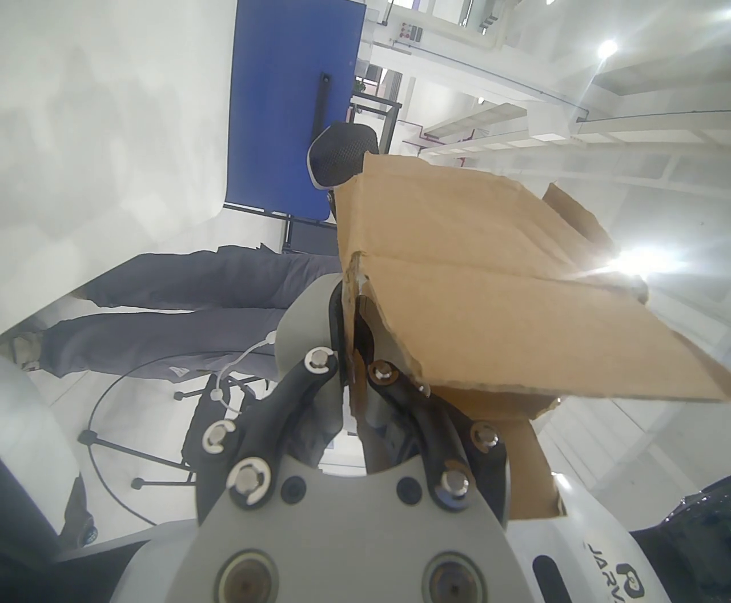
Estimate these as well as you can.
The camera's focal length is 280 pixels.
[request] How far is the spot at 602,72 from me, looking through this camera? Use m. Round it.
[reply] 4.29 m.
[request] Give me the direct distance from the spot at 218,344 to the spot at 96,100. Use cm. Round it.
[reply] 59 cm.
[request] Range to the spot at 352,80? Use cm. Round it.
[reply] 52 cm.
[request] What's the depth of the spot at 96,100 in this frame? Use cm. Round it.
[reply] 19 cm.
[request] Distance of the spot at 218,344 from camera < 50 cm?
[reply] No.
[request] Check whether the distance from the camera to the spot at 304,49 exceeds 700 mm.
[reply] No.
